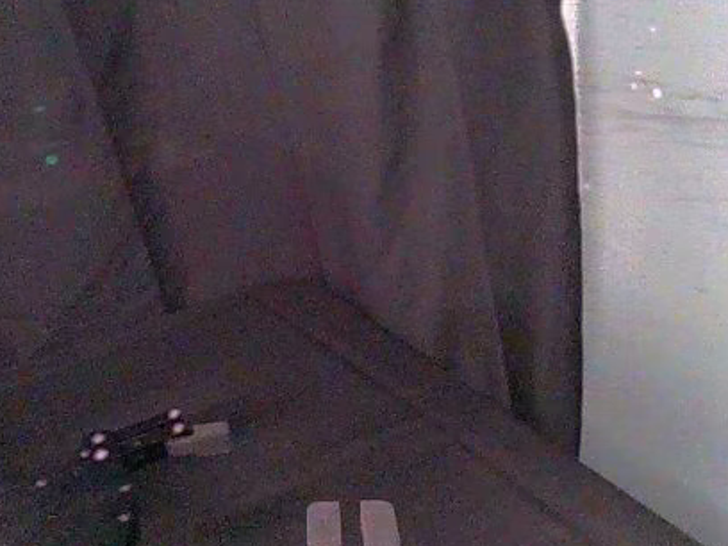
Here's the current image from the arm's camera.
The surface at (546, 391) is how far from the camera?
A) 1965 millimetres B) 908 millimetres
B
is the surface at (289, 430) behind the surface at (712, 175) depth-wise
A) Yes B) No
B
Give me the direct distance from the surface at (232, 179) to the surface at (484, 505).
A) 274 millimetres B) 455 millimetres
B
Calculate the distance from the surface at (289, 430) to the surface at (341, 148).
A) 348 millimetres B) 214 millimetres
A
Find the depth of the surface at (341, 148).
A) 792 millimetres B) 535 millimetres C) 244 millimetres D) 361 millimetres
A
